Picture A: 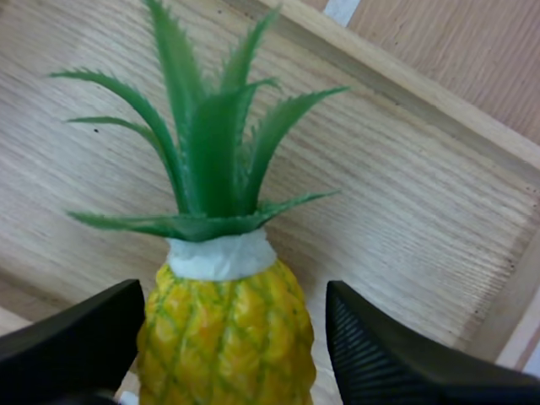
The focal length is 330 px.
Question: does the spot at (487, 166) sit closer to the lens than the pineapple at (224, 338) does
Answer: no

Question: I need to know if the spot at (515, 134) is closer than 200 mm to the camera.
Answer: yes

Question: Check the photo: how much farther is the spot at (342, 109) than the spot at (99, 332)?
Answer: 49 mm

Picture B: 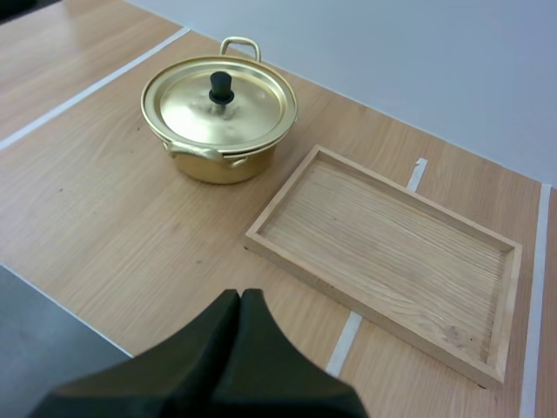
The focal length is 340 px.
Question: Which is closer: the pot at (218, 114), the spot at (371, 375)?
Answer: the spot at (371, 375)

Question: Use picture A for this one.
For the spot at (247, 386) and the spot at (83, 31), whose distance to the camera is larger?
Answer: the spot at (83, 31)

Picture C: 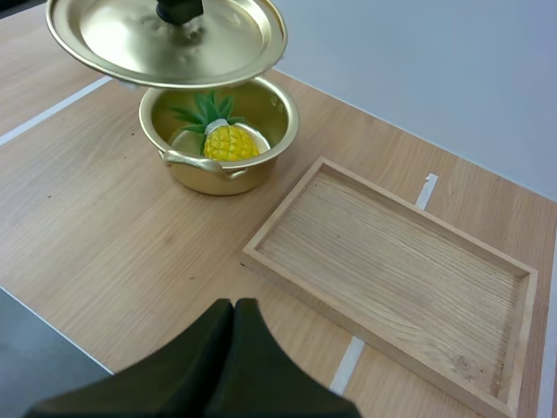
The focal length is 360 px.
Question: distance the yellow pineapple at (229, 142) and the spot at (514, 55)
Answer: 323 mm

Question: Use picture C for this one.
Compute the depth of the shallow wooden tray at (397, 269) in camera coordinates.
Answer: 369 mm

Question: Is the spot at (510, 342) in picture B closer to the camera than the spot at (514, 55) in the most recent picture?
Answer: yes

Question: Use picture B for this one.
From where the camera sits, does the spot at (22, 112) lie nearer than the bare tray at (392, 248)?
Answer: no

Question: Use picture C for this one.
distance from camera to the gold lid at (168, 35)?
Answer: 270 mm

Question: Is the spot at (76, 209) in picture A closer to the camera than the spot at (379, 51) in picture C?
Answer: yes

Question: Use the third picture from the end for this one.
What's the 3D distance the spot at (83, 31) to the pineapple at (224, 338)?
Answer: 131 mm

